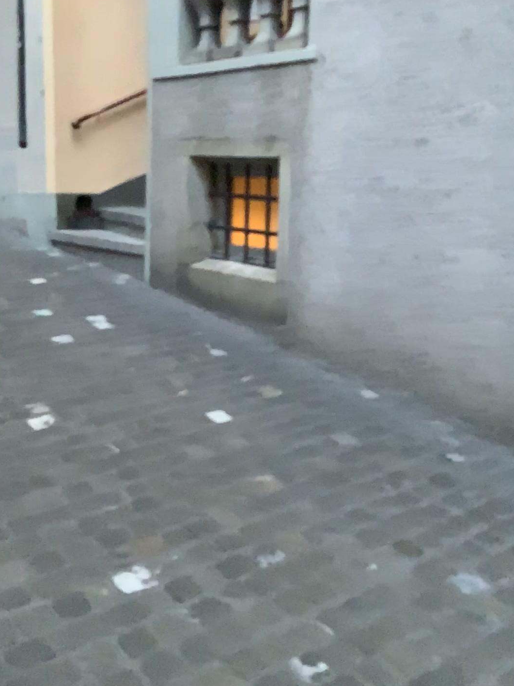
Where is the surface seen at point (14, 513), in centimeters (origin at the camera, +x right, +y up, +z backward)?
(-77, -54, -249)

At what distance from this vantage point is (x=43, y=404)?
10.8 ft

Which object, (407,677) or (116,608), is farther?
(116,608)

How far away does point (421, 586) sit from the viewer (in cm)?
231

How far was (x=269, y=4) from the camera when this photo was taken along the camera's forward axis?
13.5 feet

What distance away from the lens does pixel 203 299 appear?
478 centimetres

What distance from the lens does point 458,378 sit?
3.44m

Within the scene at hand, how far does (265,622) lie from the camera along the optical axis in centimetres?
210

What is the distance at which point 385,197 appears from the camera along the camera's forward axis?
3609 mm

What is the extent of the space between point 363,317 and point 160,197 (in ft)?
5.99

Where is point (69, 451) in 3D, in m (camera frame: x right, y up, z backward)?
(-0.71, -0.41, -2.91)

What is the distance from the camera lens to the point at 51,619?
6.70 ft

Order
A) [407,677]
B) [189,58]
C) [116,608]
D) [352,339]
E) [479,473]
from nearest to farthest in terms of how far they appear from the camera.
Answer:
[407,677] → [116,608] → [479,473] → [352,339] → [189,58]

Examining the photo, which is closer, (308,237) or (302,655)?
(302,655)

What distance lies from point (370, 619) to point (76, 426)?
4.87ft

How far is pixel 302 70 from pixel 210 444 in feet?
6.76

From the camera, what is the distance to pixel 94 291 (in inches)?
195

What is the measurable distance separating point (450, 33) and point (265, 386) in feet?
5.98

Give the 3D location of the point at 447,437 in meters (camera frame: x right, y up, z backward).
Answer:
(0.83, -0.41, -3.34)

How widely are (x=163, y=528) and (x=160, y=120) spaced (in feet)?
10.4

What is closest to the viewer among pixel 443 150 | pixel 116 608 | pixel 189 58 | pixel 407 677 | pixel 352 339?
pixel 407 677

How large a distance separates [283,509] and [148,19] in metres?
3.54

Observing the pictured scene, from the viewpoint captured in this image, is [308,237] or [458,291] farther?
[308,237]
